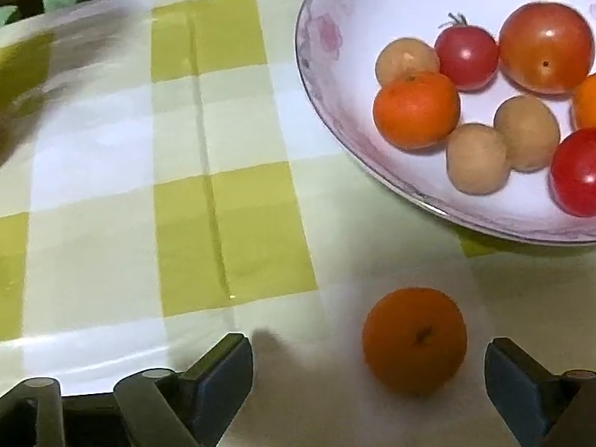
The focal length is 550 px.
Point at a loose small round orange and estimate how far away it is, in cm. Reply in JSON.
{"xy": [414, 340], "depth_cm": 15.8}
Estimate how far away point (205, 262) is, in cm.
19.1
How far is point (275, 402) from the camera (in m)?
0.17
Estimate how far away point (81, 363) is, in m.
0.17
